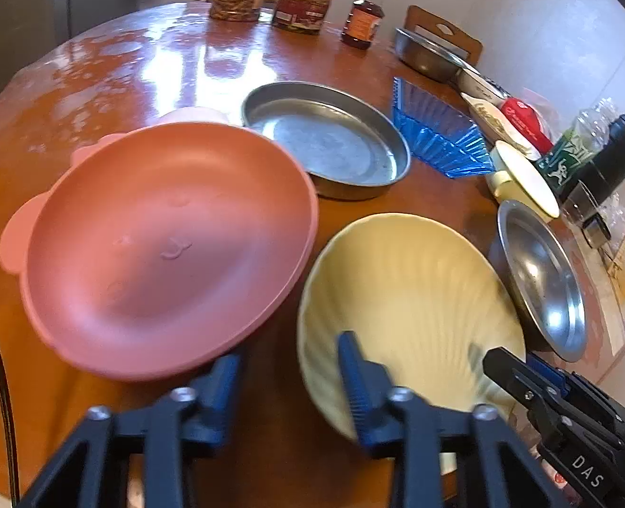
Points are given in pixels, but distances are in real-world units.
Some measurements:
(1) Based on this photo, what's the distance between the spot at [134, 232] and the spot at [105, 424]?
Solution: 10.7 cm
(2) What's the length of the vector from the spot at [285, 386] to the spot at [419, 44]?
Solution: 59.5 cm
(3) which is deeper the spot at [134, 232] or the spot at [458, 448]
Solution: The spot at [134, 232]
(4) How much further from the lens than the spot at [145, 57] is the spot at [419, 44]?
Solution: 17.9 cm
(5) Where along the depth axis is the spot at [364, 344], counting from the camera?
Solution: 14.2 cm
(6) Which object, the spot at [105, 424] or the spot at [285, 386], has more distance to the camera?
Solution: The spot at [285, 386]
(7) Distance of the spot at [458, 448] relative to the spot at [364, 344]?
Solution: 8.0 cm
